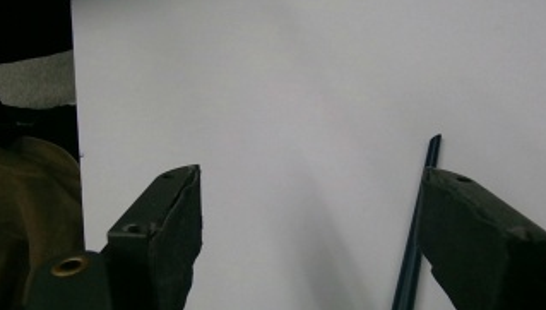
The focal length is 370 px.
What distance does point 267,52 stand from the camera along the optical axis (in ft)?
0.830

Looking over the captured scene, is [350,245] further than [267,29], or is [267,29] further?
[267,29]

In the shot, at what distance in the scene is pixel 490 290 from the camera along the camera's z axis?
70 mm

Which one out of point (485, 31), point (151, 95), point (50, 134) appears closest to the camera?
point (485, 31)

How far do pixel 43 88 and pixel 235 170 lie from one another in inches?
50.55

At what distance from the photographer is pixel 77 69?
29.0 cm

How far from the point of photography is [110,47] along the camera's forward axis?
0.299 m

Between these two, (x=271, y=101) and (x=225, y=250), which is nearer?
(x=225, y=250)

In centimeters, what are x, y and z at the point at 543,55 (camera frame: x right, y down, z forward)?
(14.6, -5.4, 20.0)

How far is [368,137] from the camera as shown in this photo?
0.197 meters

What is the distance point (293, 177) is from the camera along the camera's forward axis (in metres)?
0.193

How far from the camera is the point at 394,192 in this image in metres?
0.176

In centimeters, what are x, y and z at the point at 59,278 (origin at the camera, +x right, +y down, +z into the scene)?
(-3.7, 2.1, 6.3)

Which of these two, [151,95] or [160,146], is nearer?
[160,146]

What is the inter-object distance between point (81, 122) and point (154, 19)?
0.109 meters

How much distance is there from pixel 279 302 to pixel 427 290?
0.061m

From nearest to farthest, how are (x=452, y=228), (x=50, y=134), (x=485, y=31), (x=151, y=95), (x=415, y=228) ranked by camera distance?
1. (x=452, y=228)
2. (x=415, y=228)
3. (x=485, y=31)
4. (x=151, y=95)
5. (x=50, y=134)

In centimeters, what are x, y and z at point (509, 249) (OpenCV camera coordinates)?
(4.2, 1.7, 6.6)

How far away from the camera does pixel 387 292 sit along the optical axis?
152 mm

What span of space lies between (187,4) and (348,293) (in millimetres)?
260

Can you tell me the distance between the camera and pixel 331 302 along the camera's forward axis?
0.155 meters

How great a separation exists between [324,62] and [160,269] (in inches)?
7.52

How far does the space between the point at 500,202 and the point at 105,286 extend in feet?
0.259
